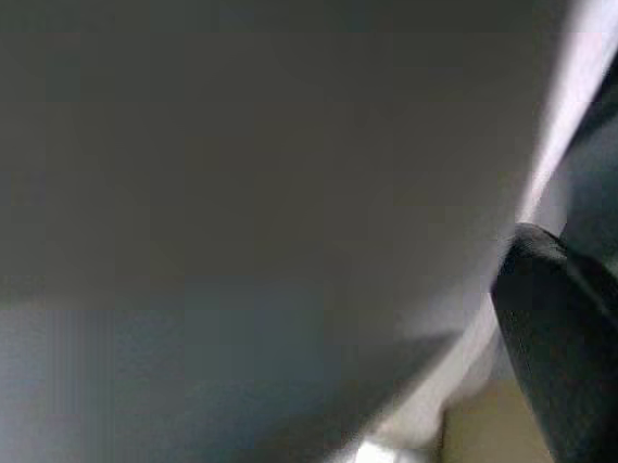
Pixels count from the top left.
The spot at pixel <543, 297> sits 7.3cm from the camera.
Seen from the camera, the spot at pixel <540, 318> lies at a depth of 7.4cm.
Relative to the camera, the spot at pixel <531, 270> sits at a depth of 7.7cm.
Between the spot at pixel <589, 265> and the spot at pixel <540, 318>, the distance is 1.2cm.
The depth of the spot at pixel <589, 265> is 7.3cm.
